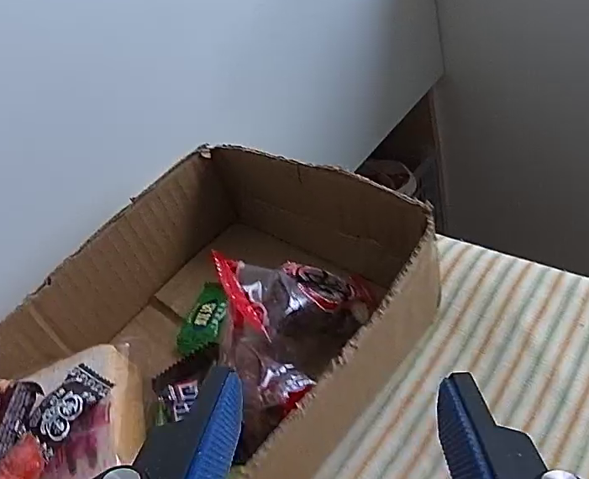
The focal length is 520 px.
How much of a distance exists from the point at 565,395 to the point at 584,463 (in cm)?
3.4

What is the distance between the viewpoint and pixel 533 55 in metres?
0.570

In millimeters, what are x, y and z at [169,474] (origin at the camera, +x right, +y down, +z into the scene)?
(-22, 40, 80)

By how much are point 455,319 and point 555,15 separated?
1.525 ft

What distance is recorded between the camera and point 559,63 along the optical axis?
55.3 centimetres

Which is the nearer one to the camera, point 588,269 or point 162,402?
point 162,402

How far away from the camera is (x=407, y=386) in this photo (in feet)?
0.756

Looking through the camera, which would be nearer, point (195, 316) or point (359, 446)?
point (359, 446)

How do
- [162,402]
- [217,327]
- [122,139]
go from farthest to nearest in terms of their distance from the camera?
[122,139]
[217,327]
[162,402]

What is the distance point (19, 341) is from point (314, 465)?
0.173m

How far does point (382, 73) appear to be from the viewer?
56.6 cm

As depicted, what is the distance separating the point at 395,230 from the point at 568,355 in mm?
103

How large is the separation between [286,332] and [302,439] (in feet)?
0.160

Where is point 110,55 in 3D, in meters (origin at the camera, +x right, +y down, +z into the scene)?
(-0.123, -0.121, 0.312)

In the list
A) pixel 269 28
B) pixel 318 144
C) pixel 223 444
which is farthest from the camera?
pixel 318 144

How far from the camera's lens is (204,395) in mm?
106

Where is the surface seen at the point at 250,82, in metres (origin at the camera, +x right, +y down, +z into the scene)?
(-0.038, -0.131, 0.419)

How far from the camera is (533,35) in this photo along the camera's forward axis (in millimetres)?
553

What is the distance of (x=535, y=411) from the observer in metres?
0.200

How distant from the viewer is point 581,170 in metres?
0.627

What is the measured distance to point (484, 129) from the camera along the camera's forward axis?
69.6 centimetres

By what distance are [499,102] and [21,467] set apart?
0.677 m

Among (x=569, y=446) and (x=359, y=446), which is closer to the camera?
(x=569, y=446)
